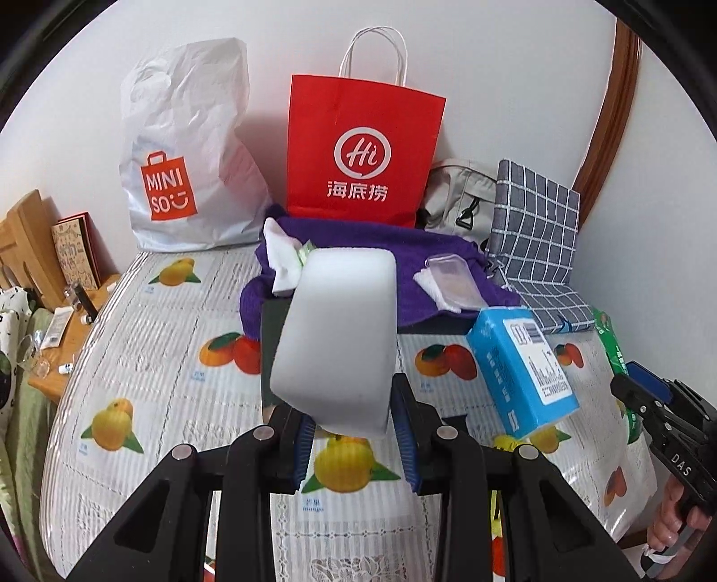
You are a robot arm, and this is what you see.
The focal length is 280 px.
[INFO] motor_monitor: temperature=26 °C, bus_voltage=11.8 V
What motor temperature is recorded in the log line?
26 °C
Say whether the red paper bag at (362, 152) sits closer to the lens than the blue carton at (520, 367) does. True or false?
False
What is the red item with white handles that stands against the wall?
A paper shopping bag
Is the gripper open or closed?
The gripper is partly open, with its jaws on either side of a white block.
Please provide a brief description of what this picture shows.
A black gripper with blue fingertips is positioned around a white block above a table with a fruit-print covering, on which bags, cloths and a blue carton are arranged.
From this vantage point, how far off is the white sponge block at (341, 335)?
Around 9.5 cm
